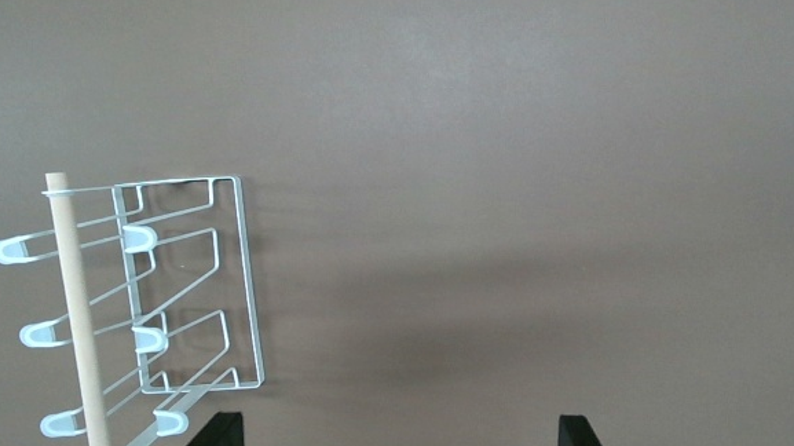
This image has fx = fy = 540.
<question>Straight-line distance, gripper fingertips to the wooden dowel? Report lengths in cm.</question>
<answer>Approximately 34.7cm.</answer>
